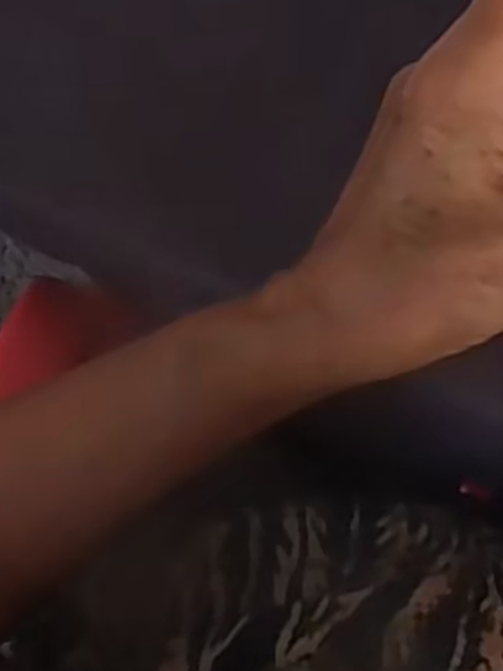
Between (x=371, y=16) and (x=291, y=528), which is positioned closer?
(x=371, y=16)

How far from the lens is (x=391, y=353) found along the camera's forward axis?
0.249 metres

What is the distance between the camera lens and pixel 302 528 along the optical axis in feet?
1.126

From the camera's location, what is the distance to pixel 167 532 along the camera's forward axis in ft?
1.141

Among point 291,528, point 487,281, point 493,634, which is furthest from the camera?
point 291,528

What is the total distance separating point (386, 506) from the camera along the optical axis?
352 millimetres

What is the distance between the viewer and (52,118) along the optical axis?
0.320 meters

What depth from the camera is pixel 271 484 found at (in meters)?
0.350

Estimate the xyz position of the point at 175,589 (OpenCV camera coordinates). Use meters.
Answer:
(-0.028, 0.093, 0.339)

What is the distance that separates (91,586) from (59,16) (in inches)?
8.31

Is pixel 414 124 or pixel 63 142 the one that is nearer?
pixel 414 124

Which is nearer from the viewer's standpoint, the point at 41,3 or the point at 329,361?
the point at 329,361

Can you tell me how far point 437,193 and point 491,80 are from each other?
0.107 feet

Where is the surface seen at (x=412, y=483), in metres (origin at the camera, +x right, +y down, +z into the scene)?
(0.063, 0.058, 0.368)

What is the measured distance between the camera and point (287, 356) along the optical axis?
0.248 metres

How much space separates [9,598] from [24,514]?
3.3 cm

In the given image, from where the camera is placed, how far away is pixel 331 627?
29.6cm

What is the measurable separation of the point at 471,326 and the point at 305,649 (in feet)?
0.383

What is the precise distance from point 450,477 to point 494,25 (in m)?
0.191

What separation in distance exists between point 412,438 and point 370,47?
15.4cm

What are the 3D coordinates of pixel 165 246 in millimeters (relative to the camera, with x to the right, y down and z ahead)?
(-30, -31, 311)

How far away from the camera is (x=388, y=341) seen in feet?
0.811

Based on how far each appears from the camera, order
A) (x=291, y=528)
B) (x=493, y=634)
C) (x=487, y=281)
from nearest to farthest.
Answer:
(x=487, y=281) → (x=493, y=634) → (x=291, y=528)
